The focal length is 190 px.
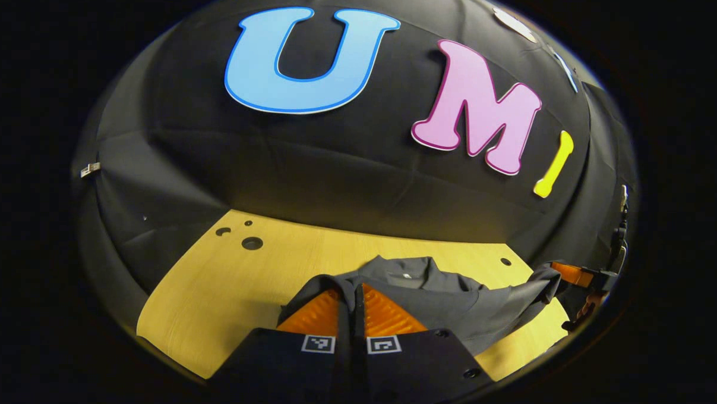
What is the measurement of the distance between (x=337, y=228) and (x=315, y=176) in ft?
0.648

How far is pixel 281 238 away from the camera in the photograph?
46.4cm

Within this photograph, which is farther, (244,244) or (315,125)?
(244,244)

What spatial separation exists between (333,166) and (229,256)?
34.2 centimetres

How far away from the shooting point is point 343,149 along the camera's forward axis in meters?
0.372

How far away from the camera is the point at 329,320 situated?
0.086 m

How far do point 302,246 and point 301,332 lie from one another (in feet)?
1.333

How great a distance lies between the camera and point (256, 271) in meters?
0.344

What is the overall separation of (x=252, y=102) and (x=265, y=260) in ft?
1.268

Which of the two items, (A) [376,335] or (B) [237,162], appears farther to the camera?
(B) [237,162]

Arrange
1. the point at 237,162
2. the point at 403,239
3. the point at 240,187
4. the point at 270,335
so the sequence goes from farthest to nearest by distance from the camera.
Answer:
the point at 403,239 → the point at 240,187 → the point at 237,162 → the point at 270,335

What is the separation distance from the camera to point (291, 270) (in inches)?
14.86

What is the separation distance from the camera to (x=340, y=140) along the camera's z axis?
35.8 cm

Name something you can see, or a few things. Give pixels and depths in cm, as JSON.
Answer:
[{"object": "pale wooden tabletop", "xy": [223, 293], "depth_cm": 25.9}, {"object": "black cloth wall", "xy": [306, 162], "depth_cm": 38.6}]

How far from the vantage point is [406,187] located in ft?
1.423

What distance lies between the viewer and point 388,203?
0.466 meters

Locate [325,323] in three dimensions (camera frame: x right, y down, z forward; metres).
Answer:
(-0.017, 0.075, 0.082)

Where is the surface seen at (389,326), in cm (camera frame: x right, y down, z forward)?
(1.7, 7.5, 8.0)
